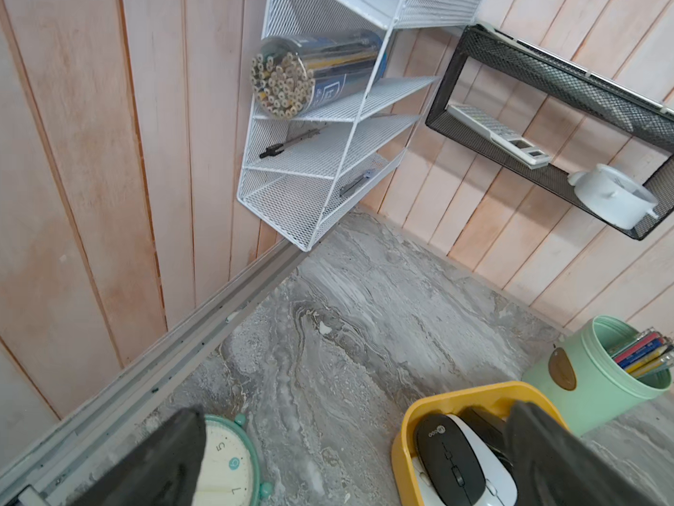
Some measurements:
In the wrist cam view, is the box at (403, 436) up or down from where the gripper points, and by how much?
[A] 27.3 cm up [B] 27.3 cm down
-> B
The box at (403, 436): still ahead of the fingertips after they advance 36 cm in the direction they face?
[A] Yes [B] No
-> B
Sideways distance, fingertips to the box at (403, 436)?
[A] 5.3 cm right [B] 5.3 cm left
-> A
